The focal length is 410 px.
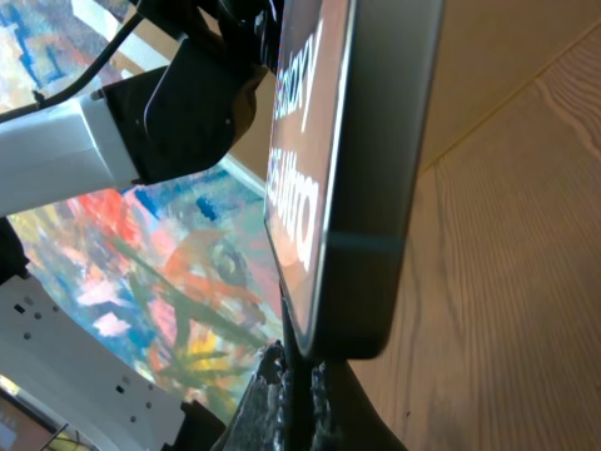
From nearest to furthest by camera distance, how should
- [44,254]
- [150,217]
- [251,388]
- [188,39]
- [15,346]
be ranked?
[251,388]
[188,39]
[15,346]
[150,217]
[44,254]

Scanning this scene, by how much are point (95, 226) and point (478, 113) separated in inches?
36.03

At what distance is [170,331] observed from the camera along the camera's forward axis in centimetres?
119.1

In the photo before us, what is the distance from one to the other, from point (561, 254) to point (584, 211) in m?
0.050

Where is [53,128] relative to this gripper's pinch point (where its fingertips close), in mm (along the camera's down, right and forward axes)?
(-87, -131, 120)

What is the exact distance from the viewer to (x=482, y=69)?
66.5cm

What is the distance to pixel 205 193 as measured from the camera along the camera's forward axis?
2.983ft

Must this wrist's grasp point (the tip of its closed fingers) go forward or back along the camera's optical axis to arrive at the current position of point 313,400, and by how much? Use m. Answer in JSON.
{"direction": "back", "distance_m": 0.025}

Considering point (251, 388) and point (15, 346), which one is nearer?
point (251, 388)

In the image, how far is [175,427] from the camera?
37.2cm

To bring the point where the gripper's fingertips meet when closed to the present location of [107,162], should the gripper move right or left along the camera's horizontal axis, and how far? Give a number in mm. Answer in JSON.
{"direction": "left", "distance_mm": 103}

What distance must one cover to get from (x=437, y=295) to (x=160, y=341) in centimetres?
98.9

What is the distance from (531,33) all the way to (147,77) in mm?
642

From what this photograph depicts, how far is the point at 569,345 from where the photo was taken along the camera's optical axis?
30.1cm

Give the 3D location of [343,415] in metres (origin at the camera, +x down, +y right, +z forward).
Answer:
(0.030, 0.007, 0.065)

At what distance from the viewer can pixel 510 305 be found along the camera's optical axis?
373 mm

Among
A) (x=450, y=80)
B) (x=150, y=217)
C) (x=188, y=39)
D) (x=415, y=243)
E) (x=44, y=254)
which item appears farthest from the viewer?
(x=44, y=254)

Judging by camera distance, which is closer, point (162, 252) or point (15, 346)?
point (15, 346)

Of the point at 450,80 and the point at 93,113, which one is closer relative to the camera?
the point at 93,113

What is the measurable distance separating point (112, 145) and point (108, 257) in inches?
38.21

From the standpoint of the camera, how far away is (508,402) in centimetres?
31.1

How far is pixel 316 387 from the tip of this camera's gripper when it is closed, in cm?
2.2

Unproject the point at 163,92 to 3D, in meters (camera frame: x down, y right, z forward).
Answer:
(-0.066, -0.068, 0.198)

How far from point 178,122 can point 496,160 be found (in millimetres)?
495

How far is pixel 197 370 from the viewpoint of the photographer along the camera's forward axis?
126.0cm

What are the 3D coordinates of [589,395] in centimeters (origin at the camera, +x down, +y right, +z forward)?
(11.1, 18.8, 26.7)

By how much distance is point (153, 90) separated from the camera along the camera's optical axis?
204 millimetres
